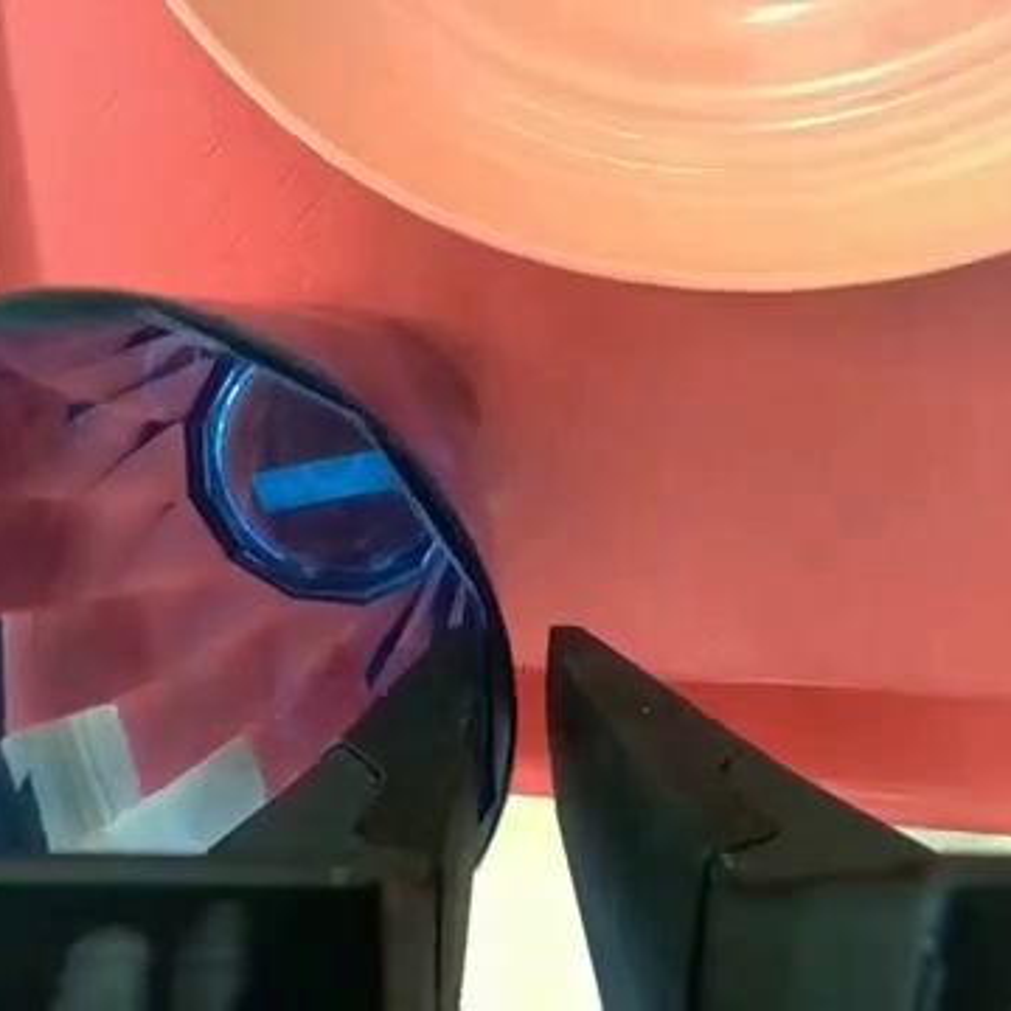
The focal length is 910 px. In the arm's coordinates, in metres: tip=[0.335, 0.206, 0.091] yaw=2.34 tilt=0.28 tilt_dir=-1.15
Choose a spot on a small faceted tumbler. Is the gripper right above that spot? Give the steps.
Small faceted tumbler: at (110, 560)
Where the gripper would land: (603, 491)
Gap right in the image ≈ -0.070 m
Gap up in the image ≈ 0.002 m
Image right, in the arm's axes = (cos(yaw), sin(yaw)) = (cos(2.34), sin(2.34)) = (-0.696, 0.718)
Image up, in the arm's axes = (-sin(yaw), cos(yaw)) = (-0.718, -0.696)
Move = gap right · image right + gap up · image up = -0.070 · (-0.696, 0.718) + 0.002 · (-0.718, -0.696) = (0.047, -0.052) m
Goal = tip + move = (0.335, 0.206) + (0.047, -0.052) = (0.382, 0.154) m
Length of the move = √(0.047² + (-0.052)²) = 0.070 m
Lined up (within 0.02 m)? 0.070 ≥ 0.02, so no
